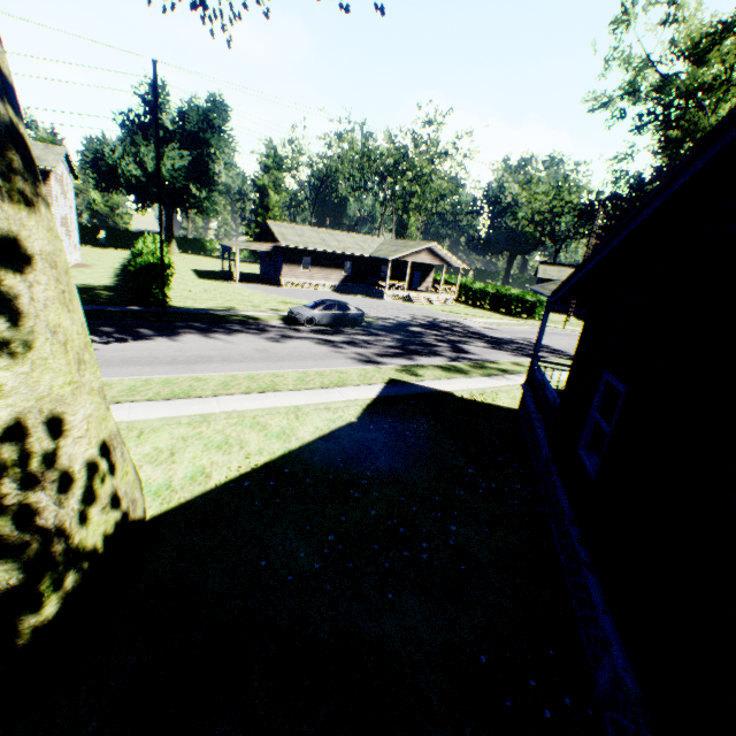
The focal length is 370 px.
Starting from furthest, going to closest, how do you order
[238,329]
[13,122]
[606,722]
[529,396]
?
1. [238,329]
2. [529,396]
3. [606,722]
4. [13,122]

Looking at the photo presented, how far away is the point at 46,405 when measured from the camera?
4.36 m

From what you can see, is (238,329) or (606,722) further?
(238,329)

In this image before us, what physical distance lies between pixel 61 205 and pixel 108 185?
38841 millimetres

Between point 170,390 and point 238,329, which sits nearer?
point 170,390

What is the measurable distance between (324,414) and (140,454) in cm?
495

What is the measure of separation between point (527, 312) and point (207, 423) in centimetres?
3865

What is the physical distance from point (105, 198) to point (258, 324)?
262 feet

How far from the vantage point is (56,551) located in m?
4.25

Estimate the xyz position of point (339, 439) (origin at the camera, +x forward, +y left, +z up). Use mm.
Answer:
(10070, 771, -1967)

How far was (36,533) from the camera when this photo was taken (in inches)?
162

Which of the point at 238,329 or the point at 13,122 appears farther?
the point at 238,329

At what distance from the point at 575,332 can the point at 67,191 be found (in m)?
50.0

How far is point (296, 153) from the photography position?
7650cm

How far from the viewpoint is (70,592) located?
4.26m

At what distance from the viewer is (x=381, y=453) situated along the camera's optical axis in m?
9.66

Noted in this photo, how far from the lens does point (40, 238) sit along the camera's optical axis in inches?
169

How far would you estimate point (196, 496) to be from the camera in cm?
724

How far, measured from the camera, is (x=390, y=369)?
16375 mm

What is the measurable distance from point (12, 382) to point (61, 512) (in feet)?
5.43

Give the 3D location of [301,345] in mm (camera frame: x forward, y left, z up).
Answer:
(18688, 3358, 1139)

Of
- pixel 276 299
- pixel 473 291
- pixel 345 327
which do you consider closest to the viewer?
pixel 345 327

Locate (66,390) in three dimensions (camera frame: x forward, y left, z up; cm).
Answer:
(460, 377, -28)
